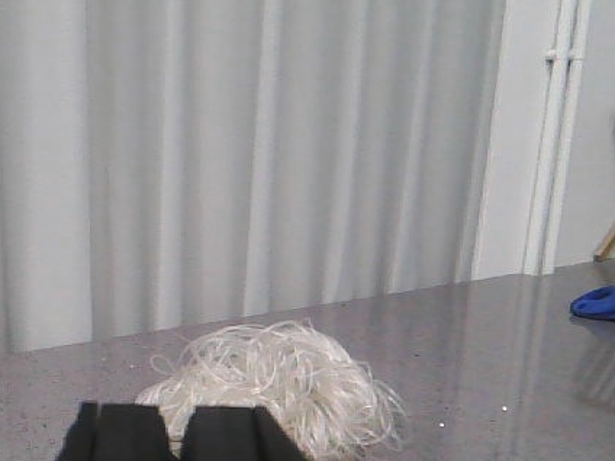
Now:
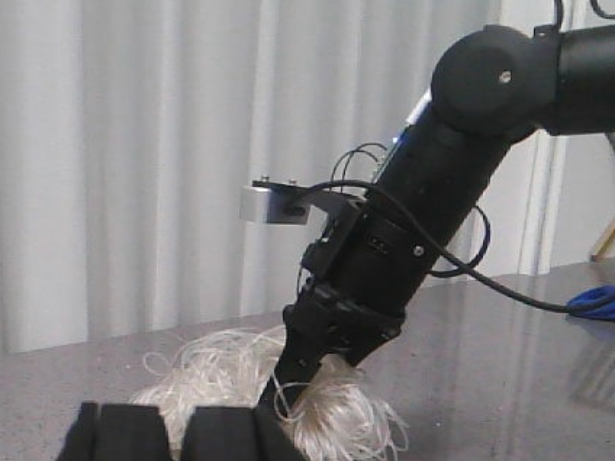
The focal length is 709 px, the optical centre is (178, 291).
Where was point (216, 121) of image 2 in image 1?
[220, 121]
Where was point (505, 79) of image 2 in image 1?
moved
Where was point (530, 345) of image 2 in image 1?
[533, 346]
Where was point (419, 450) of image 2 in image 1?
[423, 450]
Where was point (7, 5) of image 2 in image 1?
[12, 5]
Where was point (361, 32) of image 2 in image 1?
[365, 32]
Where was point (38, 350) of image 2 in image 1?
[42, 349]
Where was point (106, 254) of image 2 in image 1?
[110, 254]
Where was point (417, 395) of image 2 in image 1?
[420, 395]
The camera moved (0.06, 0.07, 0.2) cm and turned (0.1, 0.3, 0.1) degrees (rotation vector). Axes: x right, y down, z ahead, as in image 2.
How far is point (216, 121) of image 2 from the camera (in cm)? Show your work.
Match in image 1: (220, 121)
Lens distortion: small
With the camera's turn undone = (220, 121) rotated by (-0.1, -0.3, -0.1) degrees = (216, 122)
Shift in y = 122 - 121 = 1 px, too small to triangulate
Depth ≈ 86.1 cm
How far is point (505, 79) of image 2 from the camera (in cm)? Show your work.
Match in image 1: it moved, so can't triangulate
Depth ≈ 38.2 cm
